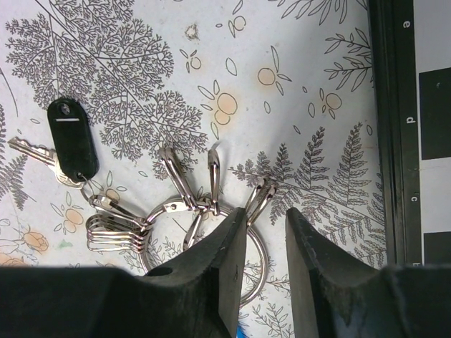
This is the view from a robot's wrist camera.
- A card covers exactly one half of the image, left or right. Which half must it be if the black key located at (x=71, y=139) is hidden?
= left
- Measuring the black key located at (x=71, y=139)'s sideways offset from the gripper along the camera's right-to-left axis, is it negative or positive?
= positive
